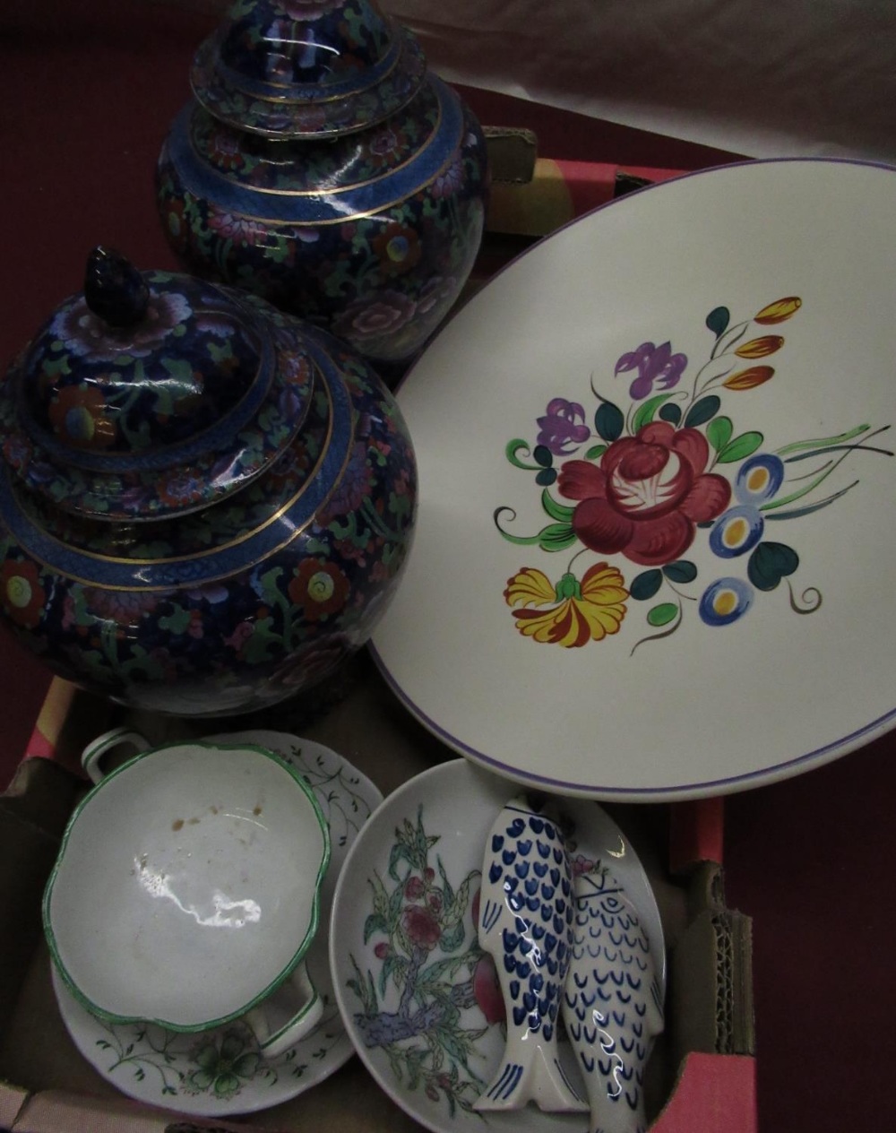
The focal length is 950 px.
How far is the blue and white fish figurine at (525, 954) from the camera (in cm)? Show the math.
Edge pixels: (523, 798), (523, 1107)
True span: about 17.6 cm
Apparent span = 1107 - 798 = 309 px
Distance = focal length * true span / apparent span = 950 * 17.6 / 309 = 54.1 cm
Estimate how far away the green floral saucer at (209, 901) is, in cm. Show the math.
Edge pixels: (209, 738), (209, 1117)
True span: about 22.2 cm
Apparent span = 1117 - 738 = 379 px
Distance = focal length * true span / apparent span = 950 * 22.2 / 379 = 55.6 cm
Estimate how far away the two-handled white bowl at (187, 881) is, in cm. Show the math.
Edge pixels: (187, 742), (187, 1033)
True span: about 18.5 cm
Apparent span = 1033 - 742 = 291 px
Distance = focal length * true span / apparent span = 950 * 18.5 / 291 = 60.4 cm
